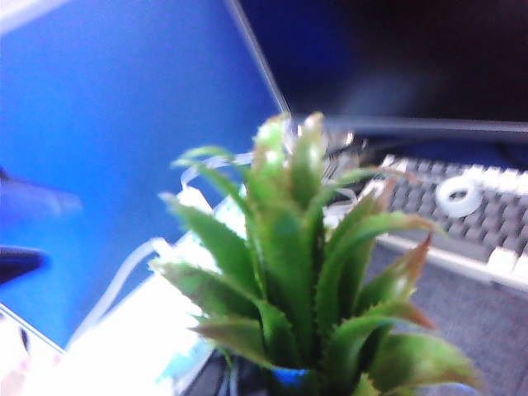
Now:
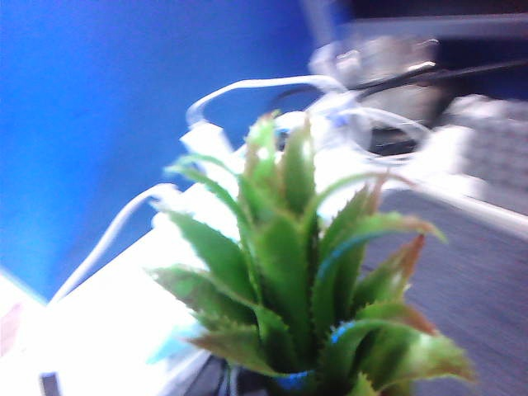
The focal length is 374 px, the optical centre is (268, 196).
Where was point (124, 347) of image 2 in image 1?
[134, 374]
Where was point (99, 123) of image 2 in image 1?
[108, 193]
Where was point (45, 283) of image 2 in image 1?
[64, 327]
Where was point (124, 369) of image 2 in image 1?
[136, 391]
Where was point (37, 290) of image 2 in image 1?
[57, 334]
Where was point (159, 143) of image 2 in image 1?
[155, 205]
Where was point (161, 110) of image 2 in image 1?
[156, 178]
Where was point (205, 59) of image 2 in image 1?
[190, 136]
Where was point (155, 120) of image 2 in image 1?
[152, 187]
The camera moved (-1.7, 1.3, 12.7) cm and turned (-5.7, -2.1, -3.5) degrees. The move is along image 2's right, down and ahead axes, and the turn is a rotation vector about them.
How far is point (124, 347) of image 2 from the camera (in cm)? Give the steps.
Match in image 1: (134, 374)
Lens distortion: small
Corrected for the turn = (134, 374) rotated by (5.7, 2.1, 3.5) degrees = (145, 321)
Shift in y = 321 - 347 = -26 px
Pixels from centre = 321 - 196 = 125 px
Depth = (focal length * move down - pixels from centre * move ahead) / shift = (374 * 1.3 - 125 * 12.7) / (-26) = (486.2 - 1587.5) / (-26) = -1101.3 / (-26) = 42.4 cm
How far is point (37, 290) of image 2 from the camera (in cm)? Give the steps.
Match in image 1: (57, 334)
Lens distortion: small
Corrected for the turn = (57, 334) rotated by (5.7, 2.1, 3.5) degrees = (74, 279)
Shift in x = 74 - 37 = 37 px
Pixels from centre = 74 - 268 = -194 px
Depth = (focal length * move right - pixels from centre * move ahead) / shift = (374 * (-1.7) - (-194) * 12.7) / 37 = (-635.8 - (-2463.8)) / 37 = 1828 / 37 = 49.4 cm
